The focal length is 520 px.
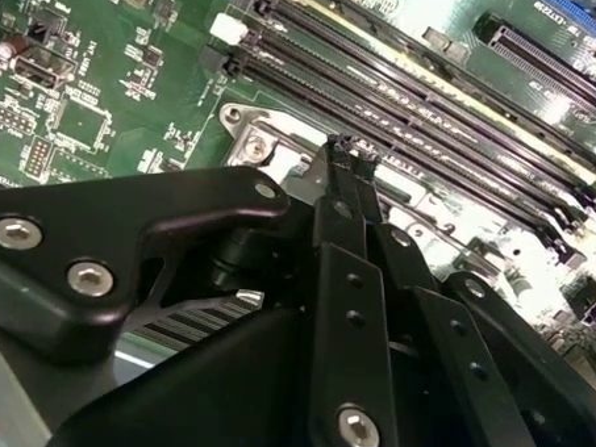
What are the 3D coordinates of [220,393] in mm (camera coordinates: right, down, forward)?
(-10, 23, 71)

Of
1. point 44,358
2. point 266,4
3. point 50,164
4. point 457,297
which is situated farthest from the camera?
point 50,164

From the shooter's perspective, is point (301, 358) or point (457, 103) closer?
point (301, 358)

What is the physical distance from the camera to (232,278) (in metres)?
0.112

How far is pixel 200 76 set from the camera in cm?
17.4

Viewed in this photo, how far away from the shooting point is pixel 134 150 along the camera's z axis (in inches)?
7.38

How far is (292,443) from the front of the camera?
0.067 m

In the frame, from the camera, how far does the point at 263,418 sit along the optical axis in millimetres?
70

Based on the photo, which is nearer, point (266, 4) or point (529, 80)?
point (266, 4)

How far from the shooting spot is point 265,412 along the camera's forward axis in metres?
0.072

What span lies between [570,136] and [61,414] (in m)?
0.183

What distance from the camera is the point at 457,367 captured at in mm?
83

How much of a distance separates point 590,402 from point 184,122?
144mm

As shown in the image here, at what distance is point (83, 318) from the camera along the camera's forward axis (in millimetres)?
68

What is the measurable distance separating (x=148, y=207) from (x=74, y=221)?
14 mm

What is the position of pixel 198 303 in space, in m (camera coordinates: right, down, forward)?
(-0.021, 0.017, 0.111)

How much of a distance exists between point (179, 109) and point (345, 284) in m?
0.112

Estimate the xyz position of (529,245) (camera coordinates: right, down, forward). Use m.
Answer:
(0.094, 0.009, 0.210)

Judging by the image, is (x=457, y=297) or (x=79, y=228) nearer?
(x=79, y=228)

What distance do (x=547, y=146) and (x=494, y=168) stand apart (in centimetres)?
1.9

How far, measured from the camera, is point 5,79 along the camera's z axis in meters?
0.174

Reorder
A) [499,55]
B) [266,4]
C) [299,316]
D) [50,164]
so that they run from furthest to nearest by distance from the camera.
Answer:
[50,164], [499,55], [266,4], [299,316]

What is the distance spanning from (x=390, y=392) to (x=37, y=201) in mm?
60
